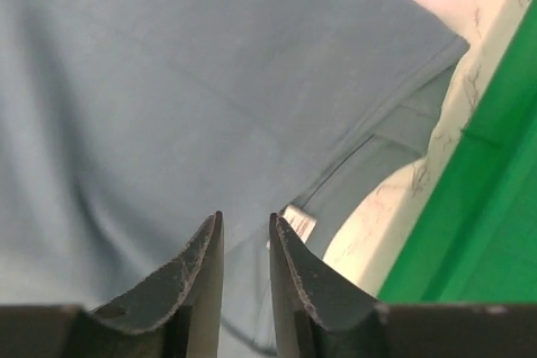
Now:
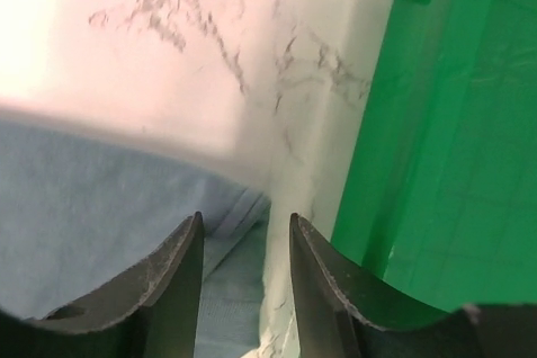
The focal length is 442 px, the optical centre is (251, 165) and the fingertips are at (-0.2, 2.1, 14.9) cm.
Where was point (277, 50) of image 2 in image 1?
out of view
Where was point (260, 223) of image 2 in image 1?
[451, 67]
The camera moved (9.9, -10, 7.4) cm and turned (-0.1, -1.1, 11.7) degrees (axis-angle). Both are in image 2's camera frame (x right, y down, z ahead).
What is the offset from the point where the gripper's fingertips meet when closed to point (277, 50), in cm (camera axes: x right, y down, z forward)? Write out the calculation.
Same point in image 1: out of view, so can't triangulate
Depth ≈ 16.5 cm
Right of the camera = (x − centre x) × depth / focal length = (277 − 251) × 16.5 / 442 = 1.0 cm
Down from the camera = (y − centre y) × depth / focal length = (50 − 165) × 16.5 / 442 = -4.3 cm
Offset = (right, down, depth) − fingertips = (1.0, -4.3, 16.5) − (-0.2, 2.1, 14.9) = (1.2, -6.4, 1.6) cm
Between the fingers? no
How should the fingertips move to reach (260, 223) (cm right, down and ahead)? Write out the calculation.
Same point in image 1: (451, 67)
Lens distortion: small
With the camera's turn undone = (451, 67) rotated by (0.1, 1.1, -11.7) degrees = (437, 26)
Shift in y = 26 − 223 = -197 px
Pixels from centre = 26 − 165 = -139 px
Depth = (focal length × move down − pixels from centre × move ahead) / shift = (442 × (-10) − (-139) × 7.4) / (-197) = (-4420 − (-1028.6)) / (-197) = -3391.4 / (-197) = 17.2 cm
Right of the camera = (x − centre x) × depth / focal length = (260 − 251) × 17.2 / 442 = 0.4 cm
Down from the camera = (y − centre y) × depth / focal length = (223 − 165) × 17.2 / 442 = 2.3 cm
Offset = (right, down, depth) − fingertips = (0.4, 2.3, 17.2) − (-0.2, 2.1, 14.9) = (0.6, 0.2, 2.3) cm
Between the fingers? no
